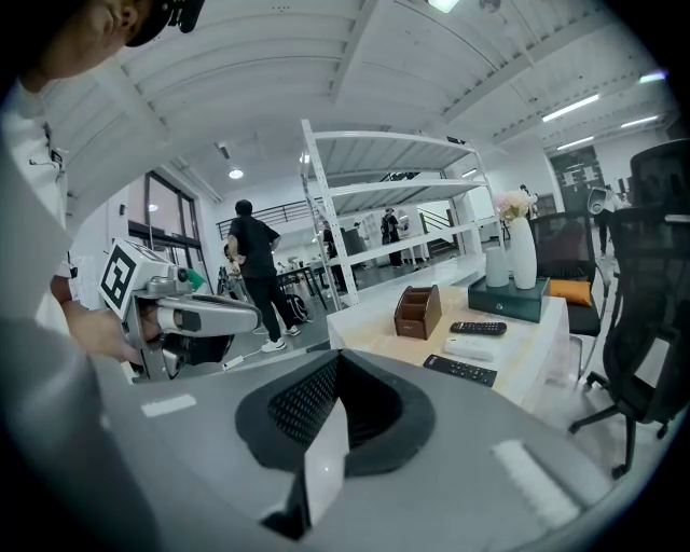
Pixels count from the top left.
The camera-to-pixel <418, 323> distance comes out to 0.43 m.
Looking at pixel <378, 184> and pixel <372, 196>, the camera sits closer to pixel <378, 184>.
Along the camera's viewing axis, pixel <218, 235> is 5.82 m out.
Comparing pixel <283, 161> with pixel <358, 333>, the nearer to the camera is pixel <358, 333>.
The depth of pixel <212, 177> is 4.38 m.
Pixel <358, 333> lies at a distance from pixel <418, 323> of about 0.24 m.
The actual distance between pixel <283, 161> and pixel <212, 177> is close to 2.59 m.
